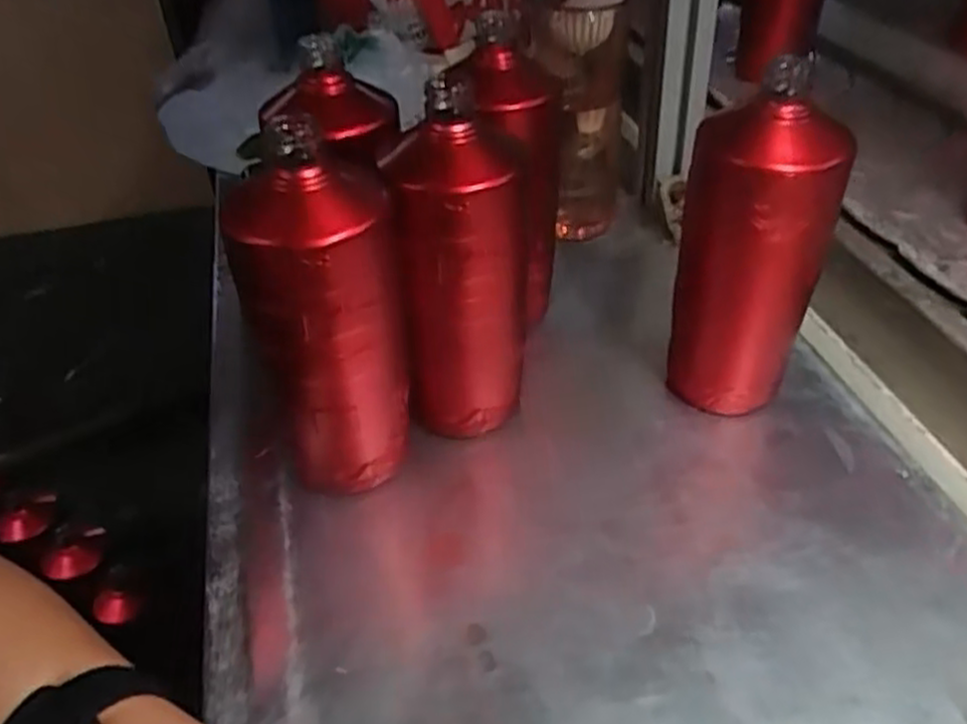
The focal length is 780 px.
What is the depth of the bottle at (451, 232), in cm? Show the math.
Edge pixels: (437, 74), (492, 431)
Real span ≈ 20.7 cm
Apparent span = sqrt((492 - 437)^2 + (431 - 74)^2) = 361 px
Depth = focal length * real span / apparent span = 780 * 20.7 / 361 = 44.7 cm
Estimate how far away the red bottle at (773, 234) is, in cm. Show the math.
Edge pixels: (800, 55), (697, 409)
Real span ≈ 21.6 cm
Apparent span = sqrt((800 - 697)^2 + (409 - 55)^2) = 369 px
Depth = focal length * real span / apparent span = 780 * 21.6 / 369 = 45.7 cm
